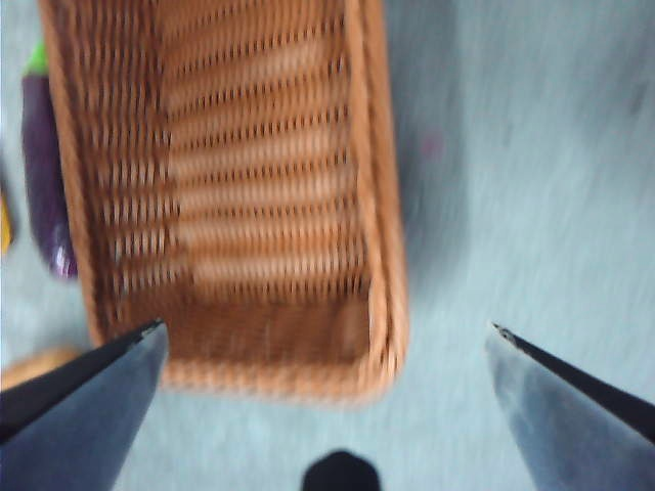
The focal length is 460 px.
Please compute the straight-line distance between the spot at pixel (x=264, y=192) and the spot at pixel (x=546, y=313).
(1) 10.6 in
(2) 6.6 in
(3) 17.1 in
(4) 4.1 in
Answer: 2
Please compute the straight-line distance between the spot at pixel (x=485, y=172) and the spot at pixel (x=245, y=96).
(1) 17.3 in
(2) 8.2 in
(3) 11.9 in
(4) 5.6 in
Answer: 4
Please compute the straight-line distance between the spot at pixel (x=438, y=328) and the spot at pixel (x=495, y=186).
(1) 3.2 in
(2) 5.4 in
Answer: 1
